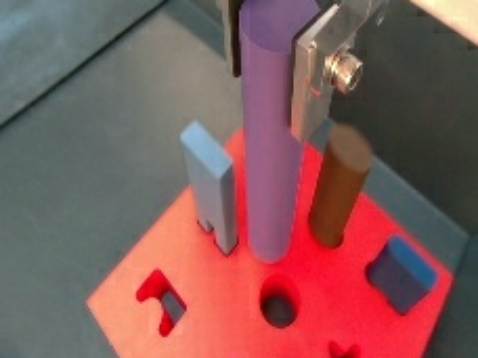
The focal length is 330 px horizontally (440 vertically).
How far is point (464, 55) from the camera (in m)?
0.279
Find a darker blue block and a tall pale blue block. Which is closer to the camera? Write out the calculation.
Darker blue block: at (399, 273), depth ≈ 25.3 cm
Tall pale blue block: at (208, 166), depth ≈ 22.0 cm
Compare the depths: 22.0 < 25.3
Answer: tall pale blue block
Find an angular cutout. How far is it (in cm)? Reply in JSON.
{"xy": [158, 285], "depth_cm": 30.7}
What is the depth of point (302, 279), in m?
0.290
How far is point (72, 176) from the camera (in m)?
0.385
